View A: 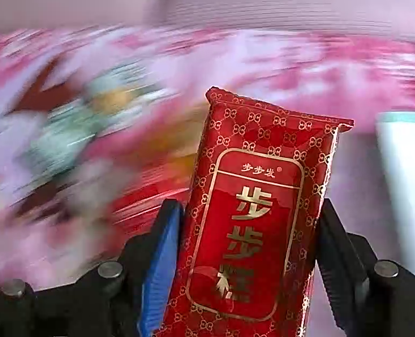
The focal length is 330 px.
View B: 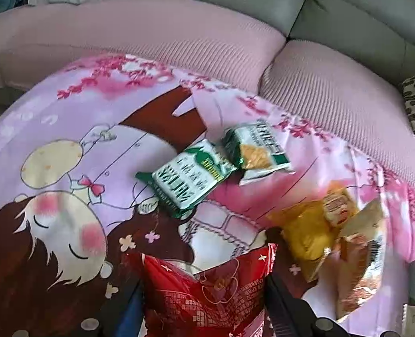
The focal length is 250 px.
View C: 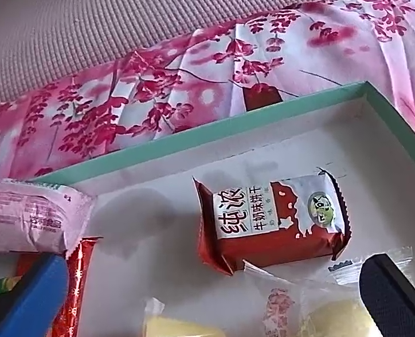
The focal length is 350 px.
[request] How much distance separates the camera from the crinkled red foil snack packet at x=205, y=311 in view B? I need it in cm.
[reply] 8
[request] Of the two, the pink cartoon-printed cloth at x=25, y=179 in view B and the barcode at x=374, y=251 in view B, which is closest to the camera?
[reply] barcode
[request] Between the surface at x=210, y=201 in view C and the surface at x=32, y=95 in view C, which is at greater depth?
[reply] surface at x=32, y=95 in view C
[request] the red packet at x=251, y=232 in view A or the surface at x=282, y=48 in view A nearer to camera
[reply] red packet at x=251, y=232 in view A
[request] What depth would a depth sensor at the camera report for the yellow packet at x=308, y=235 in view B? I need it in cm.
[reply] 18
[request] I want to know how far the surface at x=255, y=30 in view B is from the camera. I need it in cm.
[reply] 65
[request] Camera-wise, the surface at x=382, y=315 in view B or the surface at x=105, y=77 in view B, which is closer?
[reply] surface at x=382, y=315 in view B
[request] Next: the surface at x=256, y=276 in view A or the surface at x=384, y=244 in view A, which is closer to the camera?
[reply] surface at x=256, y=276 in view A
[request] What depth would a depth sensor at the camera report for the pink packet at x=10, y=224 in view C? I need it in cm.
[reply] 18
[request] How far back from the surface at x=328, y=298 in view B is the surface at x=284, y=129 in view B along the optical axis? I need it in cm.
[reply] 14
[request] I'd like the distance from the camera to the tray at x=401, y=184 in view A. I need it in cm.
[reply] 26
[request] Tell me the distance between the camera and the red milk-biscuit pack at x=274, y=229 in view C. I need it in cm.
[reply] 17
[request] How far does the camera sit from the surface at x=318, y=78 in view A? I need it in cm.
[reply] 34
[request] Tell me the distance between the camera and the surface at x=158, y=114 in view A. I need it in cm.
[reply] 32
